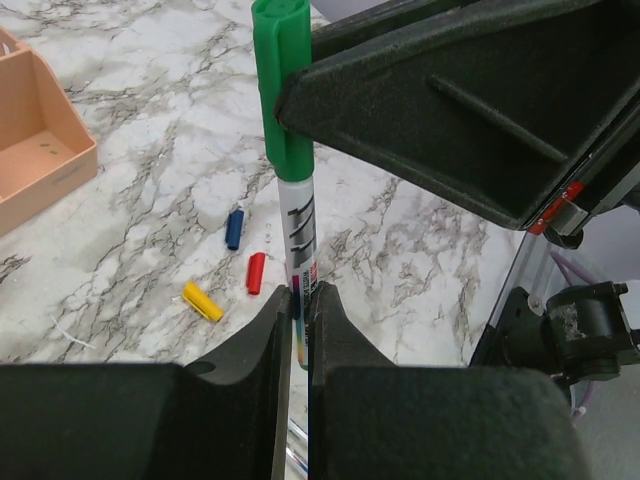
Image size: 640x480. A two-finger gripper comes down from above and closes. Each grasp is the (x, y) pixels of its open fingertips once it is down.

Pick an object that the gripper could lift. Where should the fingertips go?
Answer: [[188, 317], [215, 291]]

